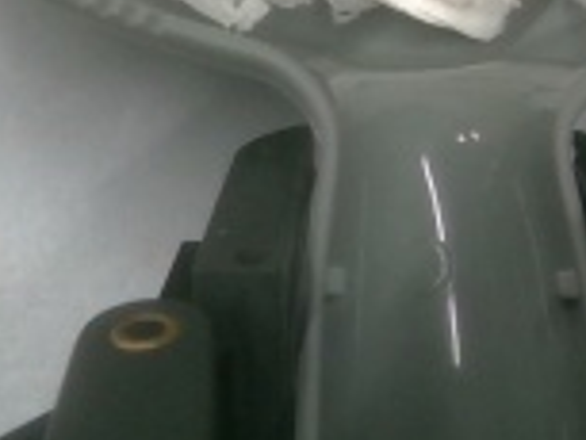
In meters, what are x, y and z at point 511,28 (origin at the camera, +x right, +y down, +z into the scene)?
(0.032, -0.028, 0.118)

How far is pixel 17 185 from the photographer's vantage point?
0.384 ft

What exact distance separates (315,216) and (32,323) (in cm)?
4.7

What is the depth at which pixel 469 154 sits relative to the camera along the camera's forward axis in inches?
3.54

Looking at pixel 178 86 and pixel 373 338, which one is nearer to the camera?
pixel 373 338

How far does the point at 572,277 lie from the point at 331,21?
54 mm

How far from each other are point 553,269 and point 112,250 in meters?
0.06

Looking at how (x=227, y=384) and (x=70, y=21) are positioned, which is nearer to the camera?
(x=227, y=384)

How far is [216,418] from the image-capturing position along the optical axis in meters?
0.07

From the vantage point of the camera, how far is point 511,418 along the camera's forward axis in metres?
0.08

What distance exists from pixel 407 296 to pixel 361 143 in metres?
0.02

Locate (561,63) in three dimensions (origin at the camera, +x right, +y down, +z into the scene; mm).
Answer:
(36, -21, 107)

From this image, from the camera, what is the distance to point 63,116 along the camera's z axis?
0.12 meters

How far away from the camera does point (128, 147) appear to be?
12.0 cm

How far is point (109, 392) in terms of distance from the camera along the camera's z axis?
0.07 meters

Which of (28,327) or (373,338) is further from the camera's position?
(28,327)

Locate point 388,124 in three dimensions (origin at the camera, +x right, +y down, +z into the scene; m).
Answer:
(0.011, -0.011, 0.092)

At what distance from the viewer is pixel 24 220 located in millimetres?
116

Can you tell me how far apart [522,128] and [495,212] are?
0.01m

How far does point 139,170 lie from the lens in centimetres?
11.9
